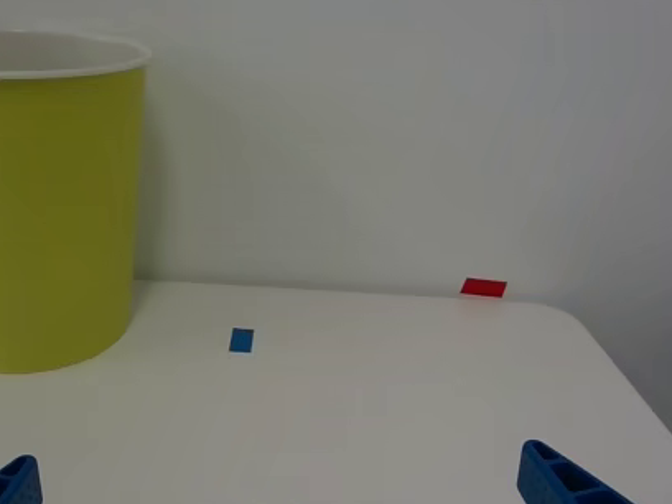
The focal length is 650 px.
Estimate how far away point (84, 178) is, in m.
0.45
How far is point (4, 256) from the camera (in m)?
0.45
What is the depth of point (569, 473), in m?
0.13
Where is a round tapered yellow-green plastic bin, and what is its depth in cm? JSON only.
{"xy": [15, 193], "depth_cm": 42.4}
